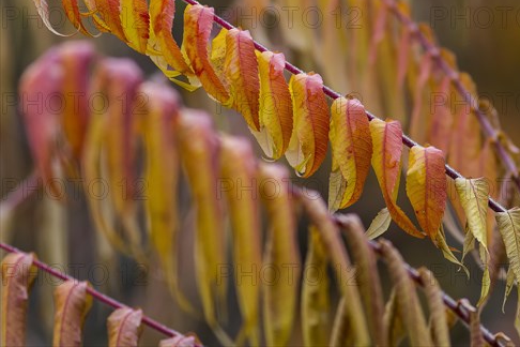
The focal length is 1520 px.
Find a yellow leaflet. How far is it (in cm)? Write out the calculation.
Pixel: (163, 177)
Edges: (154, 83), (184, 307)
Span in the image = √((184 − 154)² + (307 − 83)²) = 226 px
Physical span ≈ 9.1 cm
Depth = focal length × physical span / span in the image = 1520 × 9.1 / 226 = 61.2 cm
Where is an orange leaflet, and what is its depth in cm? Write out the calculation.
Pixel: (43, 119)
Edges: (42, 55), (45, 184)
Span in the image = √((45 − 42)² + (184 − 55)²) = 129 px
Physical span ≈ 5.7 cm
Depth = focal length × physical span / span in the image = 1520 × 5.7 / 129 = 67.2 cm
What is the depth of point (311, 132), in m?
0.49
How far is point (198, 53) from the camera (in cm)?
48.6
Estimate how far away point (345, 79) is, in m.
0.66
